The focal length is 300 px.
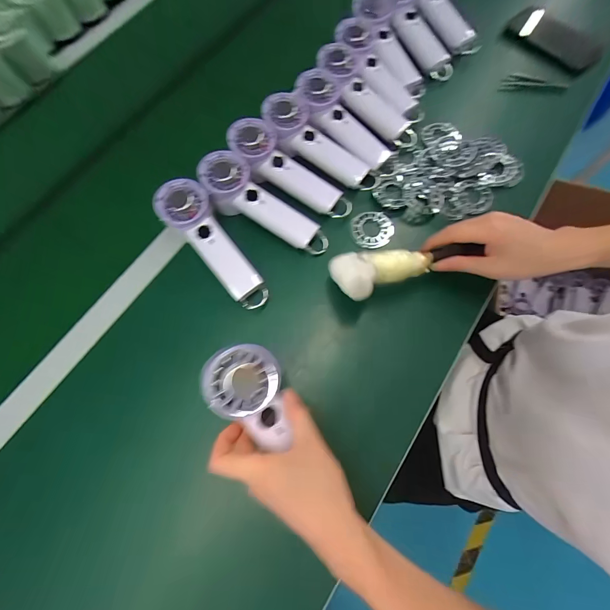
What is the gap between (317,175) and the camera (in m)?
0.44

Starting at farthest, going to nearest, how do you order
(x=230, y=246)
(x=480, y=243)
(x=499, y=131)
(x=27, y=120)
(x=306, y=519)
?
(x=499, y=131)
(x=27, y=120)
(x=230, y=246)
(x=480, y=243)
(x=306, y=519)

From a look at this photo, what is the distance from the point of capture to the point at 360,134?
46.4 cm

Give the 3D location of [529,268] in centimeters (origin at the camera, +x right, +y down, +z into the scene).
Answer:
(24.9, -4.0, 33.5)

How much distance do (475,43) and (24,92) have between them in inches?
32.06

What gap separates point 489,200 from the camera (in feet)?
1.48

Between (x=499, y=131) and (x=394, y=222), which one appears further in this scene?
(x=499, y=131)

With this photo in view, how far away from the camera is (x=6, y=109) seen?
539mm

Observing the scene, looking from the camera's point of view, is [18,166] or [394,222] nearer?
[394,222]

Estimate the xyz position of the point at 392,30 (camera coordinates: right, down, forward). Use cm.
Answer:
(15.8, -49.4, 54.5)

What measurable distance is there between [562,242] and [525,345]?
13.0 centimetres

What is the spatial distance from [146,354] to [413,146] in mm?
520

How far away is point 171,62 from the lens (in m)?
0.53

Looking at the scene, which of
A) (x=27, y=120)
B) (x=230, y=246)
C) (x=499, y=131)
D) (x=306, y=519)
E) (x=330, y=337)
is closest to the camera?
(x=306, y=519)

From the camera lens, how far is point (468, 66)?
0.55 meters

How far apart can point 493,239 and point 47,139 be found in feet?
2.30

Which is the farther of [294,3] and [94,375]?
[294,3]

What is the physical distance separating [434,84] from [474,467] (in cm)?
63.1

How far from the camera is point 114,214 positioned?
0.59 meters

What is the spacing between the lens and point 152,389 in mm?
442

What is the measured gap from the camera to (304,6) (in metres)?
0.64

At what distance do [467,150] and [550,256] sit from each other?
22.6 cm

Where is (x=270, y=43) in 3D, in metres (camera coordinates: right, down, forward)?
(-0.091, -0.695, 0.802)
